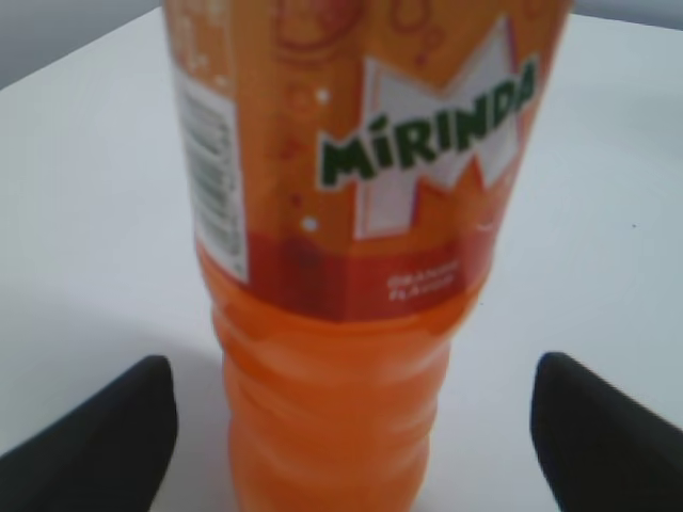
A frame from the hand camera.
Looking at this photo, what's the depth of the point at x=567, y=70 in inches? Round it. 16 in
Which of the point at x=496, y=276 and the point at x=559, y=425 is at the greater distance from the camera? the point at x=496, y=276
I need to know which is nearer the camera, the point at x=56, y=139 or the point at x=471, y=485. the point at x=471, y=485
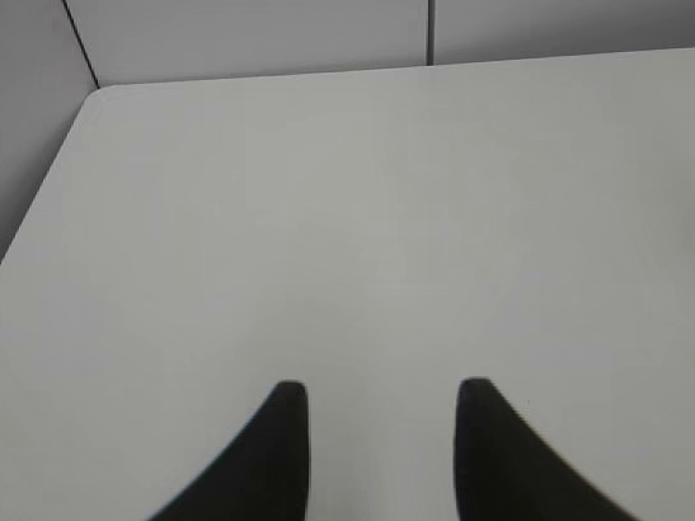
Looking at this photo, what's the depth of the point at x=128, y=487 in inches? Round it. 13 in
Which of the point at x=222, y=150 and the point at x=662, y=240 is at the greater distance from the camera? the point at x=222, y=150
I need to know which is nearer the camera, the point at x=501, y=15 or the point at x=41, y=309. the point at x=41, y=309
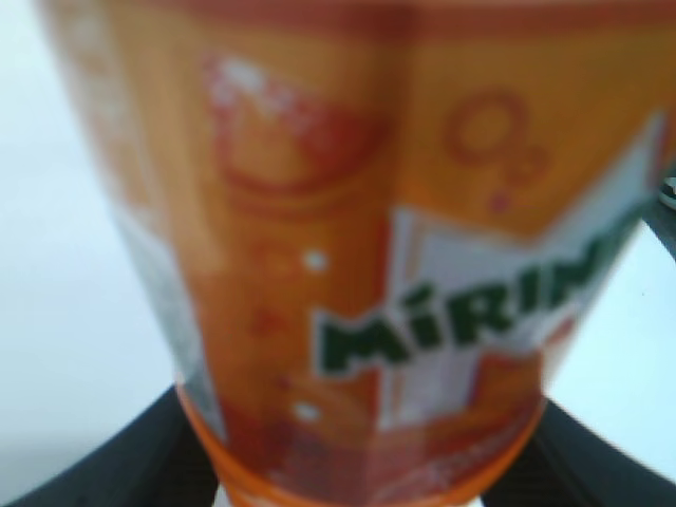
Looking at this photo, what's the depth of the point at x=44, y=448 in inches? Round it. 6 in
Which of the point at x=169, y=446 and the point at x=12, y=415 is at the greater distance from the camera? the point at x=12, y=415
I need to know which is nearer the camera, the point at x=542, y=436 or the point at x=586, y=406. the point at x=542, y=436
